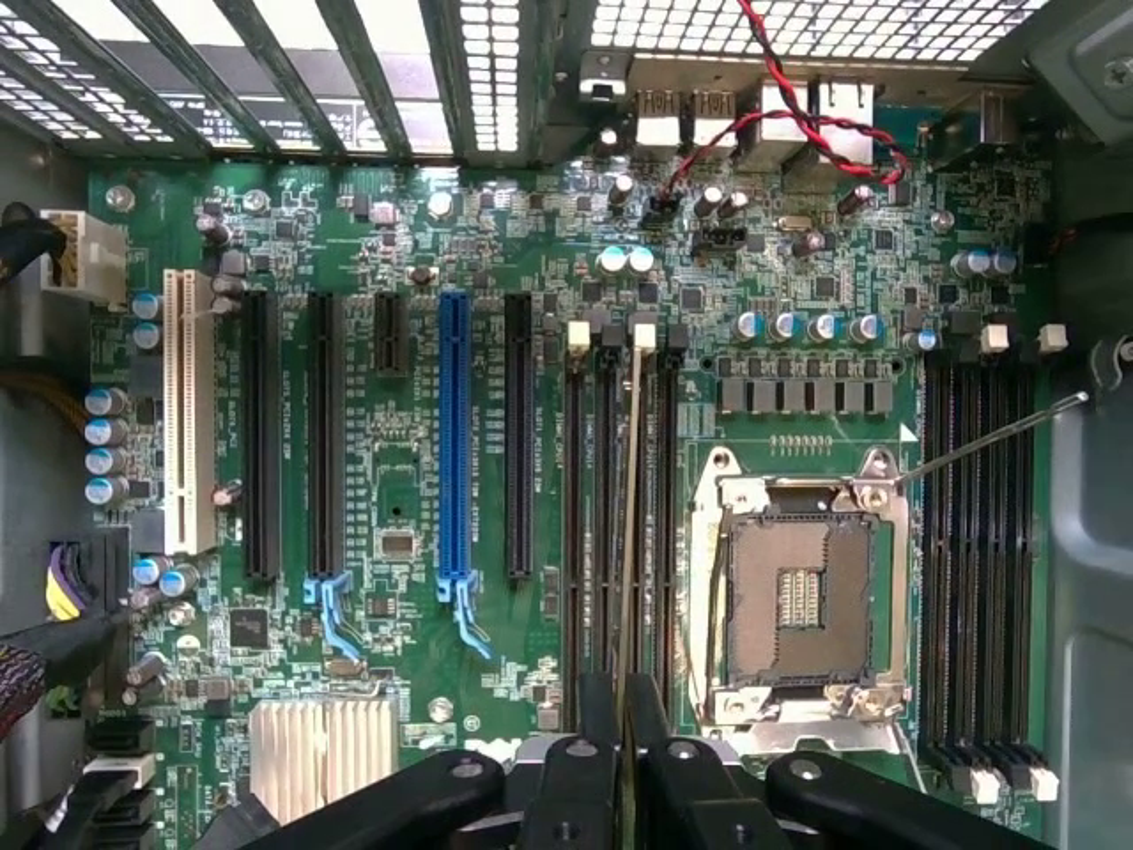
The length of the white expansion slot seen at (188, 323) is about 85 mm.
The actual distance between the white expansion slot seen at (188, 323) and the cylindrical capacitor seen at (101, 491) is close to 59 mm.
